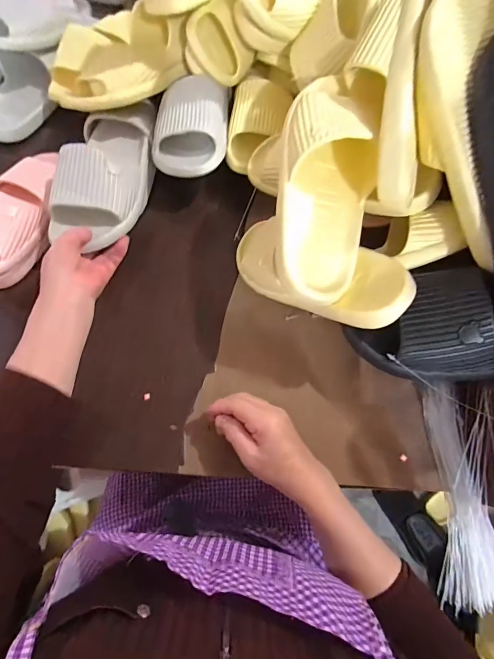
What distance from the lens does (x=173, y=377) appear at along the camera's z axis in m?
0.455

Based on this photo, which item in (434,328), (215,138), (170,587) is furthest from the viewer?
(215,138)

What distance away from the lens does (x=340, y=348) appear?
460 mm

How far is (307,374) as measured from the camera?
0.449 meters

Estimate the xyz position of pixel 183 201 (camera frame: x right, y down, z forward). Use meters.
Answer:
(-0.102, -0.206, 0.578)

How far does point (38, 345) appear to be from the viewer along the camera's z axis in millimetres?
378

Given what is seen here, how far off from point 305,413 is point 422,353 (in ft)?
0.480

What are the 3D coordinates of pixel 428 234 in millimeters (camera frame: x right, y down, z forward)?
(199, -103, 397)

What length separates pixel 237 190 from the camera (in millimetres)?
581

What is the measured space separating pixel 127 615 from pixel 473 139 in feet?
1.516

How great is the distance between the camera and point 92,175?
470 millimetres

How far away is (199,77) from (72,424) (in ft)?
1.671

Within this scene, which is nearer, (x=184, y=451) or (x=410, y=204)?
(x=410, y=204)

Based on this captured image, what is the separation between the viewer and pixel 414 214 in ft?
1.325

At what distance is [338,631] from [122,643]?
131 mm

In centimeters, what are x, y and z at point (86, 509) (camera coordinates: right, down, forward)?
(-37.6, 42.1, 83.6)

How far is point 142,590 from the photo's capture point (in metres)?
0.252

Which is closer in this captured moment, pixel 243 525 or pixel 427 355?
pixel 427 355

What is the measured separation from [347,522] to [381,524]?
3.044 feet

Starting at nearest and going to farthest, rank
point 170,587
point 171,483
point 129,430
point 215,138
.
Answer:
point 170,587
point 129,430
point 215,138
point 171,483

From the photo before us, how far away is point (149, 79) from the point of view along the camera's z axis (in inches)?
20.74

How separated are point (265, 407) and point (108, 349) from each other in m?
0.207

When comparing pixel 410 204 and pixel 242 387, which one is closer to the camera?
pixel 410 204
